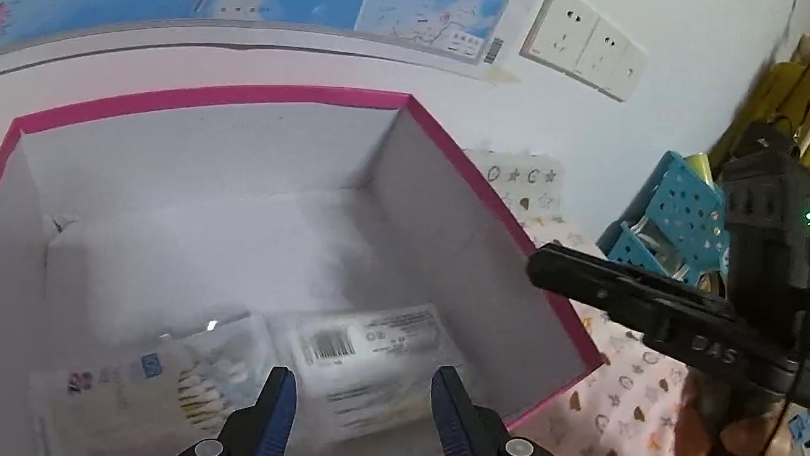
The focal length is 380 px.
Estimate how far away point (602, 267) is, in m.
0.145
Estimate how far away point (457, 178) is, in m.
0.250
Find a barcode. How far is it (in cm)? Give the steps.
Position in the image: (331, 345)
Endpoints: (313, 347), (350, 341)
Apparent size = √((350 − 313)² + (347 − 341)²) = 37 px
Actual size ≈ 2.5 cm
Distance from the camera = focal length × actual size / apparent size = 380 × 2.5 / 37 = 25.7 cm
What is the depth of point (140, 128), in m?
0.200
